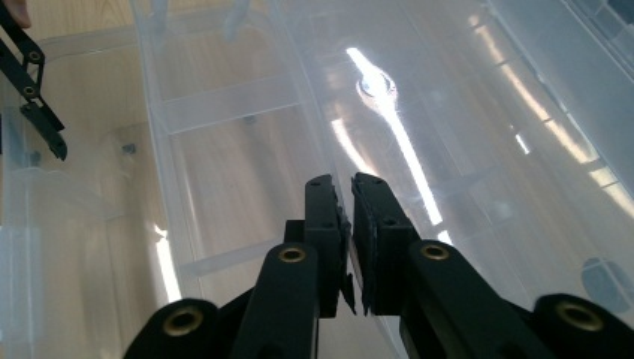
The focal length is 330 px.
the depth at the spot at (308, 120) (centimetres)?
roughly 34.1 cm

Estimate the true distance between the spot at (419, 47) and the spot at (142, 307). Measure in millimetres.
roughly 392 mm

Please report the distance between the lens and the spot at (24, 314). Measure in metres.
roughly 0.170 m

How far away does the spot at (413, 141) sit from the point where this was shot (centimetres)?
roughly 33.9 cm

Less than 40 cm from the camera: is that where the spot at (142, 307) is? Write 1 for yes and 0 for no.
1

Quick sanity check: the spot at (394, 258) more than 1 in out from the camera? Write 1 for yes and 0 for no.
1

